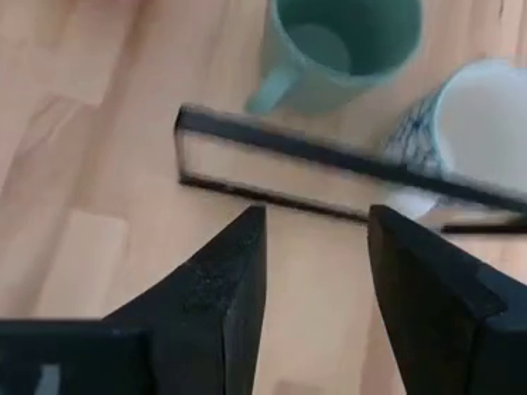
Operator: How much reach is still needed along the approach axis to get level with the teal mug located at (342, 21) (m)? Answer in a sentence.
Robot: Only counting the approach direction, the teal mug located at (342, 21) is forward of the fingertip plane by 0.278 m.
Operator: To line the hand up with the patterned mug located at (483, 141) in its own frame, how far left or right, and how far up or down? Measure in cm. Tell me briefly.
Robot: It's 10.3 cm right and 3.1 cm down.
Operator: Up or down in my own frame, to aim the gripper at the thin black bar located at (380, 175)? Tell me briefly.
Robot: Move the gripper down.
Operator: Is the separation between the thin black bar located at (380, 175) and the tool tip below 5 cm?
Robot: No
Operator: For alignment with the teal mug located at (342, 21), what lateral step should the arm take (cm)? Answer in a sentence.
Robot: The arm's lateral step to align the jaws with the teal mug located at (342, 21) is 4.0 cm right.
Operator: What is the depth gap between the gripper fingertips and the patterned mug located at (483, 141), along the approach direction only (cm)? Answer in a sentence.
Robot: Only counting the approach direction, the patterned mug located at (483, 141) is forward of the fingertip plane by 13.9 cm.
